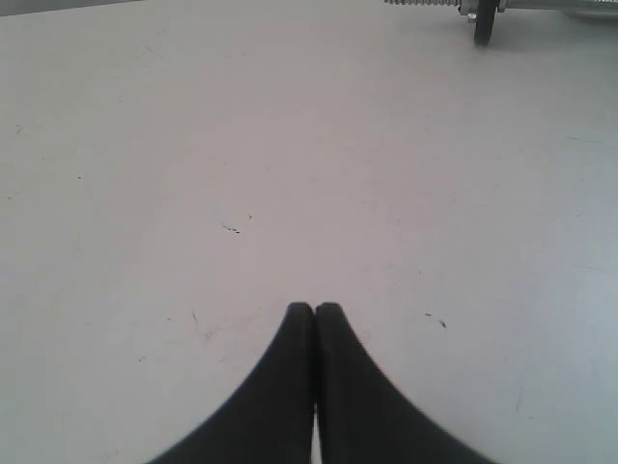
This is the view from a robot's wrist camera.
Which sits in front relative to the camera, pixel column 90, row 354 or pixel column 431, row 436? pixel column 431, row 436
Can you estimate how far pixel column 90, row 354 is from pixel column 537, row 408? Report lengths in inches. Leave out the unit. 9.0
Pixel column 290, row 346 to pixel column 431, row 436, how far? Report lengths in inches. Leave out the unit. 1.4
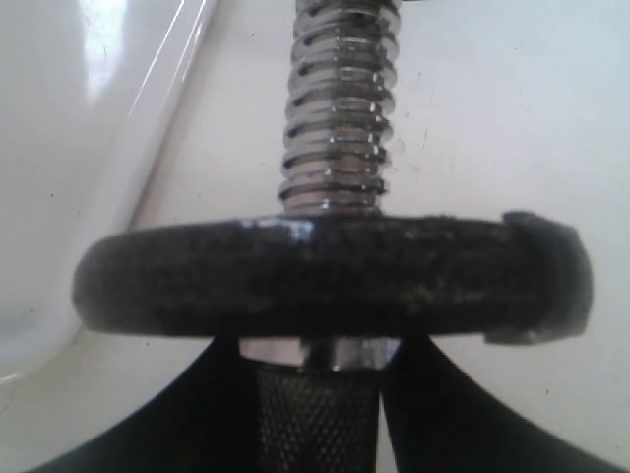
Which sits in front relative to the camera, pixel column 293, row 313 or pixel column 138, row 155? pixel column 293, row 313
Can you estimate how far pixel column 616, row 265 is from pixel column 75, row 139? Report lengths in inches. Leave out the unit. 9.2
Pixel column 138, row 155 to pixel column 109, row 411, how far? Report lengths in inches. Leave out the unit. 3.8
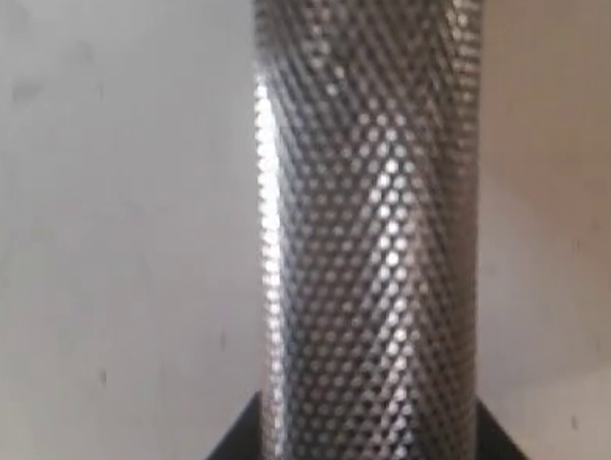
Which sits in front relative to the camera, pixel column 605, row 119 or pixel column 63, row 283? pixel column 605, row 119
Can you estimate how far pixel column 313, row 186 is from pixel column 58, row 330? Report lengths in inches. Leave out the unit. 3.3
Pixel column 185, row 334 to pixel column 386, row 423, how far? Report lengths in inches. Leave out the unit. 2.7
